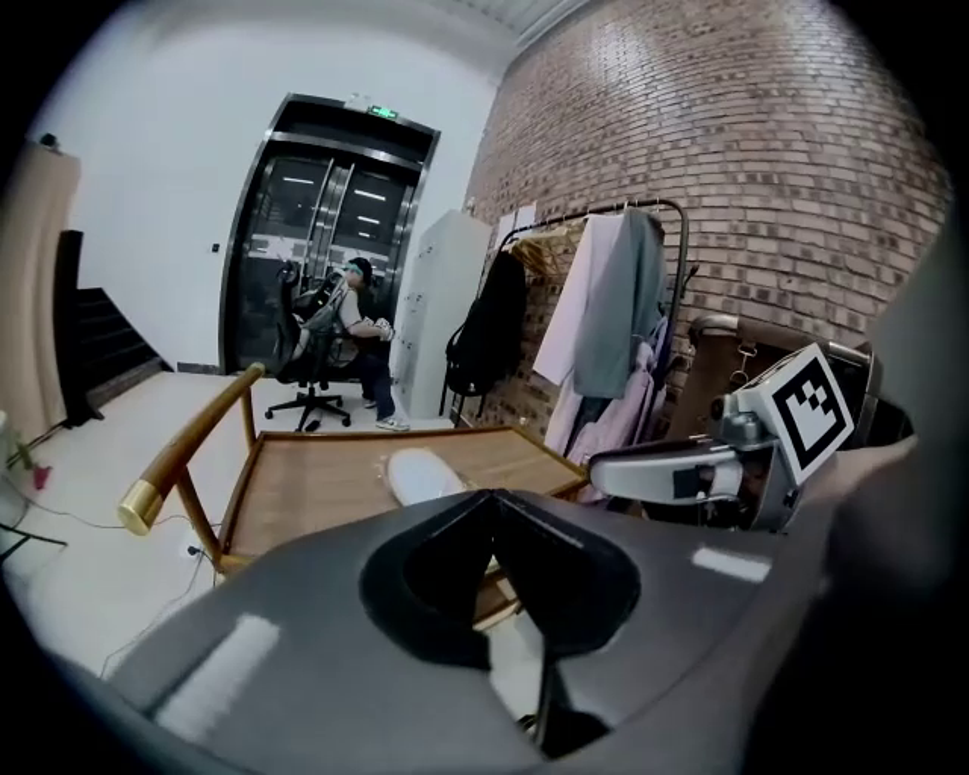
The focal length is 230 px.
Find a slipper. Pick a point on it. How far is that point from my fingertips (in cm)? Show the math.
Where the fingertips would meet: at (502, 488), depth ≈ 11.0 cm
Slipper: at (426, 474), depth ≈ 35.2 cm
Forward = object depth − fingertip depth = 35.2 − 11.0 = 24.2 cm
Right of the fingertips ≈ -10.7 cm
Down from the fingertips ≈ 9.6 cm
Total distance = √(forward² + right² + down²) = √(24.2² + (-10.7)² + 9.6²) = 28.1 cm
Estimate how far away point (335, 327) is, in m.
1.32
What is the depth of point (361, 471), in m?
0.35
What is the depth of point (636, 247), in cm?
47.5
